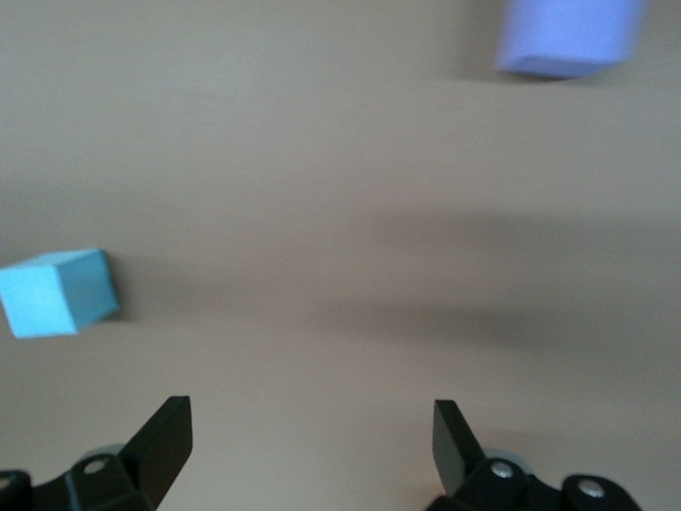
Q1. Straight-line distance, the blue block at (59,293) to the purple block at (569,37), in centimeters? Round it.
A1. Roughly 43 centimeters.

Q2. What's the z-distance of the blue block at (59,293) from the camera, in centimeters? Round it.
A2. Depth: 35 centimeters.

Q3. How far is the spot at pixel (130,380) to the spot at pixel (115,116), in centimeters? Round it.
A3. Somewhere around 26 centimeters.

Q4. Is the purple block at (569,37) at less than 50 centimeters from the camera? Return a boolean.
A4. True

